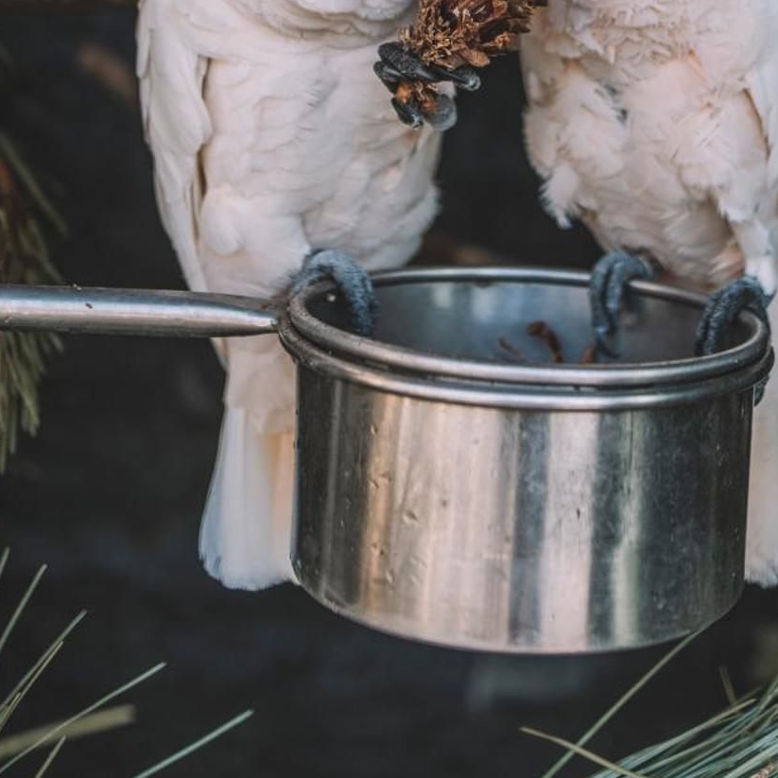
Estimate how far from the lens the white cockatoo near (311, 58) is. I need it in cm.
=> 128.4cm from the camera.
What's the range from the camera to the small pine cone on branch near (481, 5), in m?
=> It's 1.126m away.
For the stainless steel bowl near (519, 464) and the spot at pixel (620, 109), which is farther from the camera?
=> The spot at pixel (620, 109), by depth.
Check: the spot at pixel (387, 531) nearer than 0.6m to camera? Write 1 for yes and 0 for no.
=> 0
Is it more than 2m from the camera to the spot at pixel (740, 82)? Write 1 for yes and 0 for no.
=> 0
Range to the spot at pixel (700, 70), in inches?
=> Around 52.3in.
